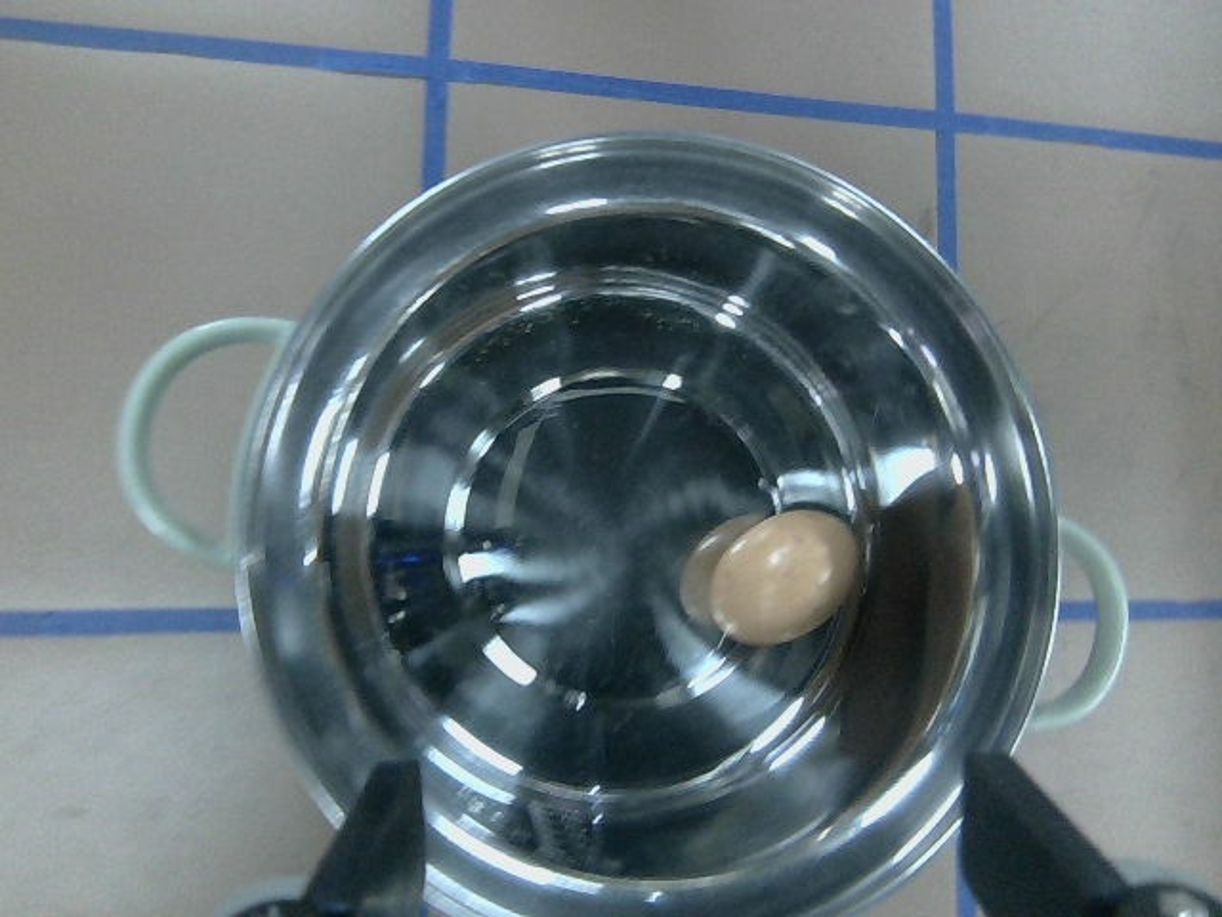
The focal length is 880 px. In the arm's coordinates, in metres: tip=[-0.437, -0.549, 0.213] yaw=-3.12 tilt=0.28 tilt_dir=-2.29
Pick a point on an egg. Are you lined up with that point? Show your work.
Egg: pixel (783, 577)
Spot straight below the gripper: (562, 658)
Offset right in the picture ≈ 0.075 m
Offset up in the picture ≈ 0.030 m
Picture right, in the arm's axes = (cos(yaw), sin(yaw)) = (cos(-3.12), sin(-3.12)) = (-1.000, -0.022)
Picture up, in the arm's axes = (-sin(yaw), cos(yaw)) = (0.022, -1.000)
Move = offset right * picture right + offset up * picture up = 0.075 * (-1.000, -0.022) + 0.030 * (0.022, -1.000) = (-0.074, -0.032) m
Target = tip + move = (-0.437, -0.549) + (-0.074, -0.032) = (-0.511, -0.581) m
Distance to move = sqrt((-0.074)^2 + (-0.032)^2) = 0.081 m
Lined up (within 0.02 m)? 0.081 >= 0.02, so no
